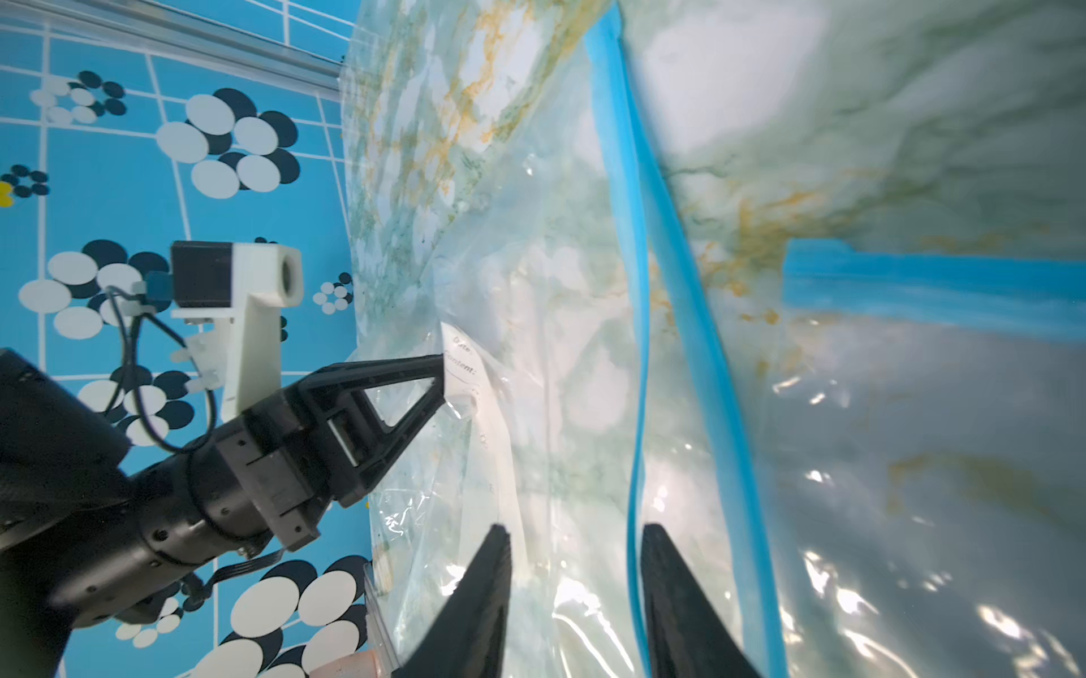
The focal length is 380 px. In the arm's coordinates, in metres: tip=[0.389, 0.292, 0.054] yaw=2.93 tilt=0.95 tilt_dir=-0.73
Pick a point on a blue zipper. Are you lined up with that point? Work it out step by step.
Blue zipper: pixel (637, 194)
Where the gripper would land if lowered straight down: (670, 496)
Offset right in the image ≈ -0.013 m
Offset up in the image ≈ 0.091 m
Image right, in the arm's axes = (cos(yaw), sin(yaw)) = (cos(2.93), sin(2.93)) = (-0.978, 0.210)
Image up, in the arm's axes = (-sin(yaw), cos(yaw)) = (-0.210, -0.978)
Move = offset right · image right + offset up · image up = -0.013 · (-0.978, 0.210) + 0.091 · (-0.210, -0.978) = (-0.006, -0.092) m
Target = tip + move = (0.389, 0.292) + (-0.006, -0.092) = (0.383, 0.200) m
Length of the move = √((-0.006)² + (-0.092)²) = 0.092 m
Lined up (within 0.02 m)? 0.092 ≥ 0.02, so no
